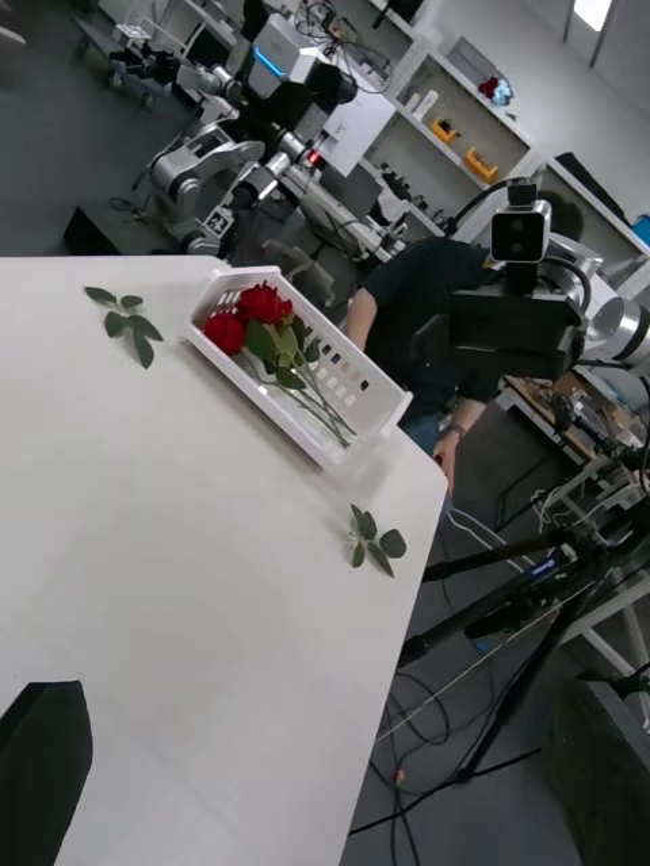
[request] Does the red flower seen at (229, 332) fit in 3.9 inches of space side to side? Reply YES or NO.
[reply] YES
